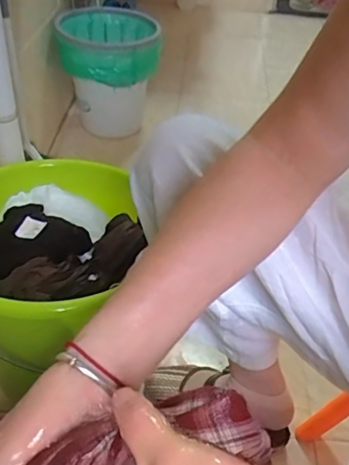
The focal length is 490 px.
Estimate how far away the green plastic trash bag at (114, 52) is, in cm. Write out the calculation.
Edge pixels: (56, 46), (162, 46)
Actual size ≈ 27.7 cm
Size in the image = 162 − 56 = 106 px
Distance = focal length × actual size ÷ size in the image = 490 × 27.7 ÷ 106 = 128.0 cm
